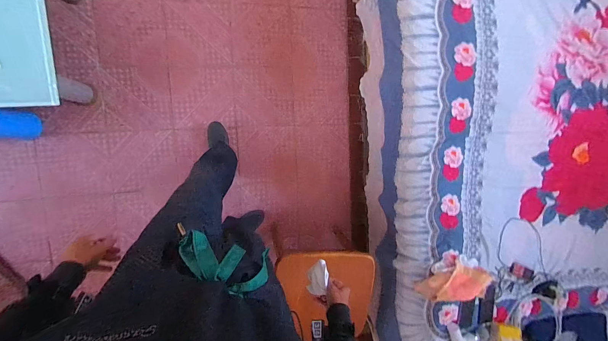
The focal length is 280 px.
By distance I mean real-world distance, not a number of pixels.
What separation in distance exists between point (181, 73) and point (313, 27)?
0.709 metres

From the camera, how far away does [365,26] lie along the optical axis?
1.359 m

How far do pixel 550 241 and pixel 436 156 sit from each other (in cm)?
69.9

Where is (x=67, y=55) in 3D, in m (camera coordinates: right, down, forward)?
(-1.031, -0.501, 1.232)

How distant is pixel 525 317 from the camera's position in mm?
1211

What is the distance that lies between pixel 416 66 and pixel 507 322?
3.702ft

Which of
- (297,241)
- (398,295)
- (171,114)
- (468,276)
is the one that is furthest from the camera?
(297,241)

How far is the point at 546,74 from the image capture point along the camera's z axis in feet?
3.968

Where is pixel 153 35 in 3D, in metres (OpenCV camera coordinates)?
(-0.708, -0.635, 1.328)

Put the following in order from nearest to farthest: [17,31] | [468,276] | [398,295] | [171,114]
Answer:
[17,31], [468,276], [398,295], [171,114]

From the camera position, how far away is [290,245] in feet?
5.094

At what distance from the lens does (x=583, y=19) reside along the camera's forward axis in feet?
4.039

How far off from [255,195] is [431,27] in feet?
3.557

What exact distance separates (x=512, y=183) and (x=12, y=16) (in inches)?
72.76

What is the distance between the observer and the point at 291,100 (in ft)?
4.862

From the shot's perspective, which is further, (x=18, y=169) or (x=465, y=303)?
(x=18, y=169)

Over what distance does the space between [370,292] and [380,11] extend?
1.199 metres

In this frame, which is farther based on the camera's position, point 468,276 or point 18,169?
point 18,169

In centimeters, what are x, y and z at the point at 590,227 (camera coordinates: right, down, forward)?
(134.8, 26.6, 133.0)

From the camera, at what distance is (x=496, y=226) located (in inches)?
47.16

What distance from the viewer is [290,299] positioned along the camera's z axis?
111.6cm

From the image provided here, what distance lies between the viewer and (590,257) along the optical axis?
4.292 ft

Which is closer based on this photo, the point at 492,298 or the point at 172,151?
the point at 492,298
